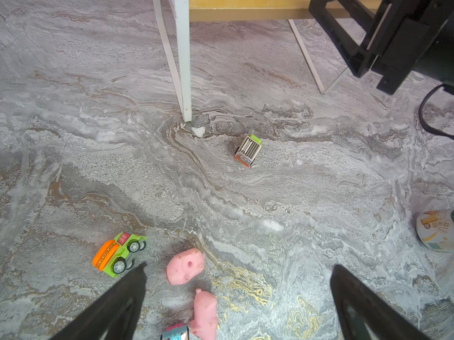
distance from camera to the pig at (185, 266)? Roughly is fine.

Roughly 22 centimeters

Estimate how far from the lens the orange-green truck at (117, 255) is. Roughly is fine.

Roughly 21 centimeters

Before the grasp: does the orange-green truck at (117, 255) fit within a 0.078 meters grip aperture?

Yep

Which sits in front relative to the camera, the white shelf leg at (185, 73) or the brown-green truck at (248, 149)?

The white shelf leg

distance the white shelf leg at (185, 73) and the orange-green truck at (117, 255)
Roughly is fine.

Roughly 20 centimeters

